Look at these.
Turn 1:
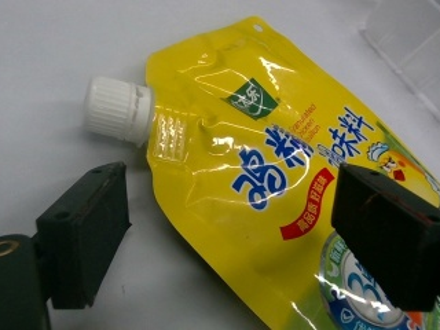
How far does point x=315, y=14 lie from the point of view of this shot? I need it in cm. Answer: 26.1
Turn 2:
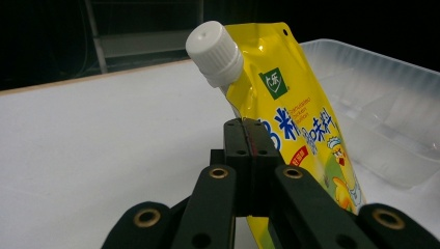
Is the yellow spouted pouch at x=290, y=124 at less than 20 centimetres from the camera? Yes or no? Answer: yes
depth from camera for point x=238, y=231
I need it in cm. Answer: 19.7
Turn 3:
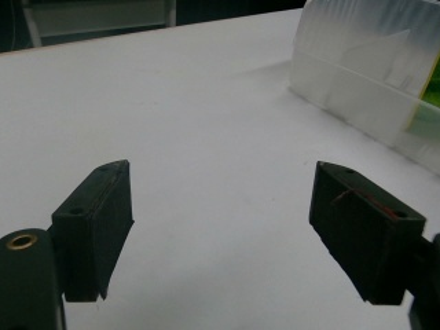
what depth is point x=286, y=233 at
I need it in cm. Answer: 20.1
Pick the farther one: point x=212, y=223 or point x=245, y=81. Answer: point x=245, y=81
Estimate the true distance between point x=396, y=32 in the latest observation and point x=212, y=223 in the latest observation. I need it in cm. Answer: 32.3
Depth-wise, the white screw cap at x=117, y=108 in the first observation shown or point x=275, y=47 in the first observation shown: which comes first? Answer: white screw cap at x=117, y=108 in the first observation shown
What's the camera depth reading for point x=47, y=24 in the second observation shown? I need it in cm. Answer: 128.9
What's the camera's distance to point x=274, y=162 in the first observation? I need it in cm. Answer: 12.1
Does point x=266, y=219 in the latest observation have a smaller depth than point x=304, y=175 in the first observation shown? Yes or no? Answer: no
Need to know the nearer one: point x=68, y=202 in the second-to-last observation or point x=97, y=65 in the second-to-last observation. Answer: point x=68, y=202 in the second-to-last observation
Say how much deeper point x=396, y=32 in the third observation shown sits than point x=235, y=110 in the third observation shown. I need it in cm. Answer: 5.5
